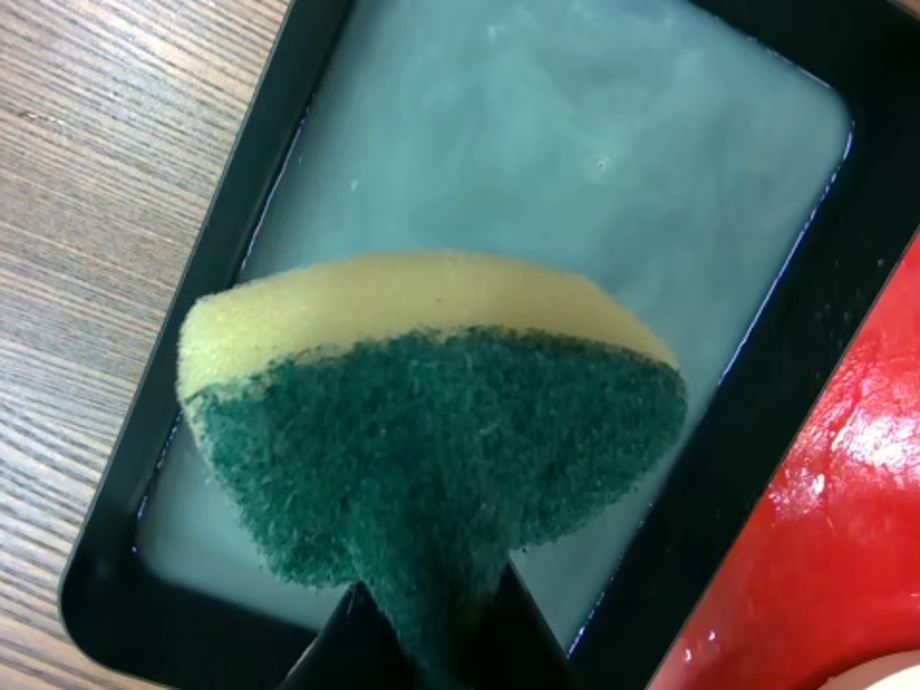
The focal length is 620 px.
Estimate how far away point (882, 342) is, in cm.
23.1
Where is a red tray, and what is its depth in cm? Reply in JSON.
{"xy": [890, 558], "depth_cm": 25.3}
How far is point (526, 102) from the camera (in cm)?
20.1
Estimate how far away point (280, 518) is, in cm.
7.1
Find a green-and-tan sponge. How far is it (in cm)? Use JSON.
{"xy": [434, 401], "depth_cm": 6.8}
